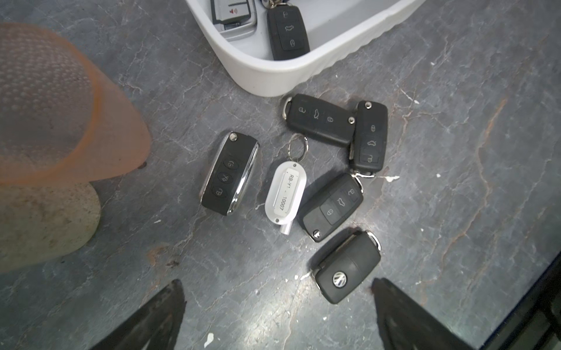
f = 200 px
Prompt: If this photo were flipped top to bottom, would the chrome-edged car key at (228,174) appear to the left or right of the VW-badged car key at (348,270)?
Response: left

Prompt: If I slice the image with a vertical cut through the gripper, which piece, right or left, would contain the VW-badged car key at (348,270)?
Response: right

